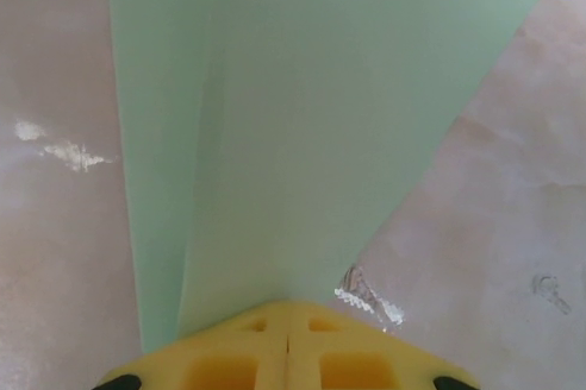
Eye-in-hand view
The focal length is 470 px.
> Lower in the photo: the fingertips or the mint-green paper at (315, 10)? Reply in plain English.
In the photo, the fingertips appear lower than the mint-green paper at (315, 10).
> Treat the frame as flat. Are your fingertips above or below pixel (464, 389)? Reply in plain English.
In the frame, the fingertips are above pixel (464, 389).
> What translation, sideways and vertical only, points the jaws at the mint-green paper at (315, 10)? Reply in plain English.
To point right at the mint-green paper at (315, 10), I need to shift 0.006 metres to the right and 0.054 metres up.
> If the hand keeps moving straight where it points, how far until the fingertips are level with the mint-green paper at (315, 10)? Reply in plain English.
Ignoring sideways offset, the mint-green paper at (315, 10) is ahead of the fingertips along the gripper's pointing direction by 0.046 metres.
